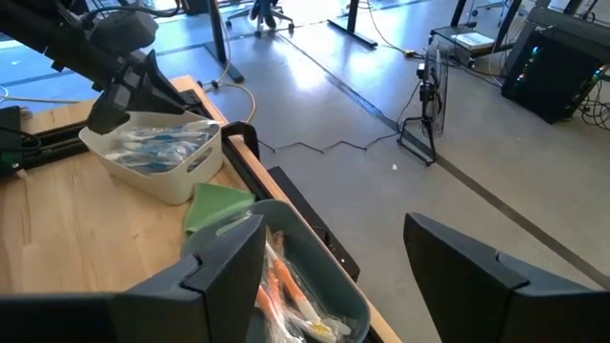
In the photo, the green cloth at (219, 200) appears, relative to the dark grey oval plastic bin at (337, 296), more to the left.
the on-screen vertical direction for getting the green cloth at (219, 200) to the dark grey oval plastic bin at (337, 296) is down
